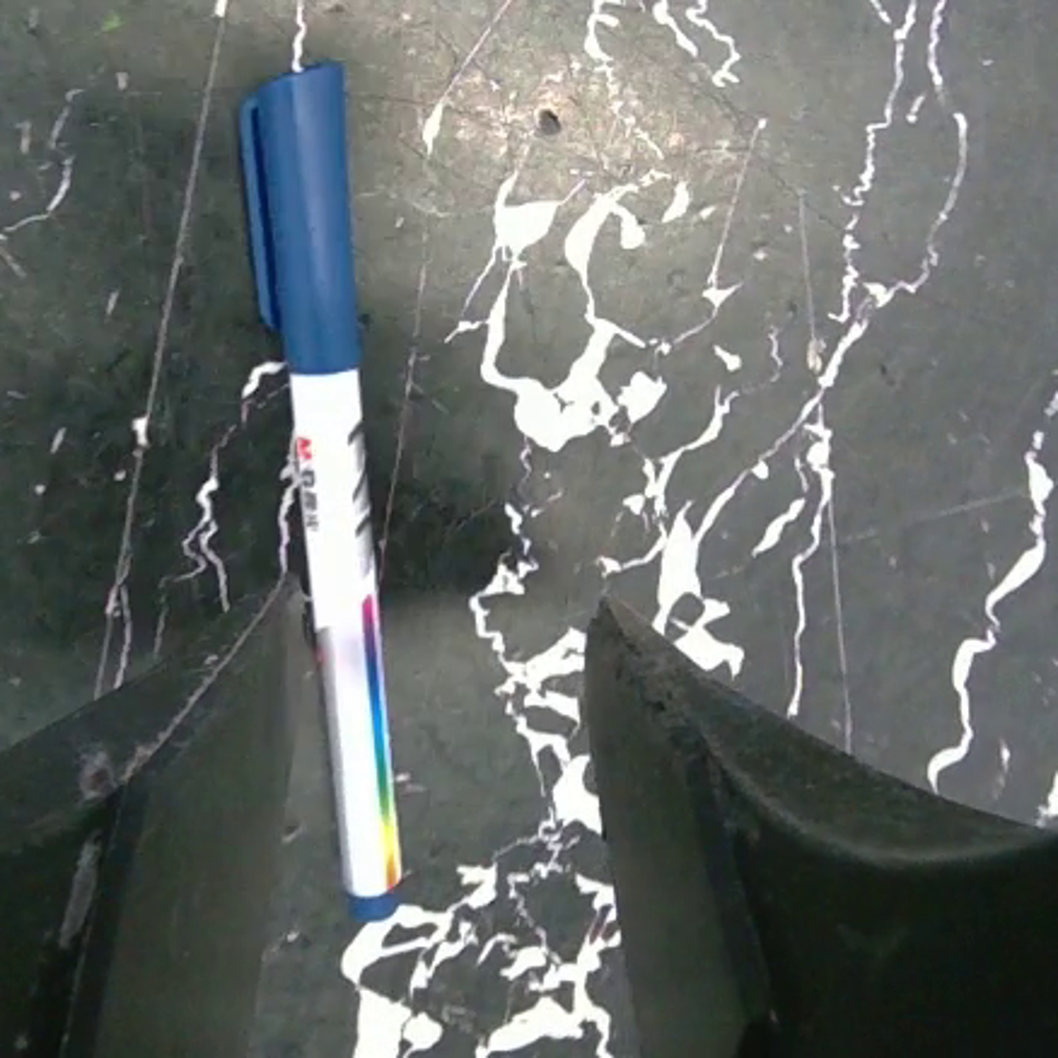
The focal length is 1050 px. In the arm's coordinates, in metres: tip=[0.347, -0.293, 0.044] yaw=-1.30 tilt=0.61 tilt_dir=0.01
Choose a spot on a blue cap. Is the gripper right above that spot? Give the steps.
Blue cap: pixel (295, 158)
Going straight down, the gripper lands at: (415, 558)
Gap right in the image: about -0.017 m
Gap up in the image: about 0.063 m
Image right, in the arm's axes = (cos(yaw), sin(yaw)) = (cos(-1.30), sin(-1.30)) = (0.267, -0.964)
Image up, in the arm's axes = (-sin(yaw), cos(yaw)) = (0.964, 0.267)
Move = gap right * image right + gap up * image up = -0.017 * (0.267, -0.964) + 0.063 * (0.964, 0.267) = (0.056, 0.033) m
Goal = tip + move = (0.347, -0.293) + (0.056, 0.033) = (0.403, -0.260) m
Distance to move = sqrt(0.056^2 + 0.033^2) = 0.065 m
Lined up (within 0.02 m)? 0.065 >= 0.02, so no
